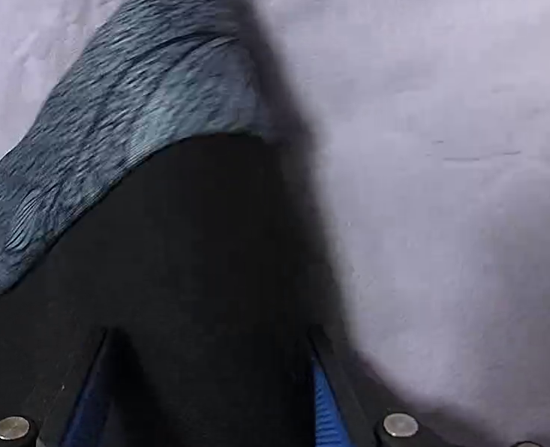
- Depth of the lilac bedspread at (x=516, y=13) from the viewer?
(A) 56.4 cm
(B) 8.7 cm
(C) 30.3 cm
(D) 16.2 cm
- (B) 8.7 cm
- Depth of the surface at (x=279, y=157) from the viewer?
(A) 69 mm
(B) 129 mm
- (B) 129 mm
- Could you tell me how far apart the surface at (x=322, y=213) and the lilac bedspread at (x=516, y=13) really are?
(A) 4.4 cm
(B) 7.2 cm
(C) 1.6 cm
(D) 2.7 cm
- (B) 7.2 cm
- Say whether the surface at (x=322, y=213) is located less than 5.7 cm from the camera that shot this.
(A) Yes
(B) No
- (B) No
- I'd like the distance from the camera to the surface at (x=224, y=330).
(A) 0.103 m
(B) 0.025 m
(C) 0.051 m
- (A) 0.103 m
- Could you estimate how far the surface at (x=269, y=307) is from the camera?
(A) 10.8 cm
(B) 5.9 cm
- (A) 10.8 cm
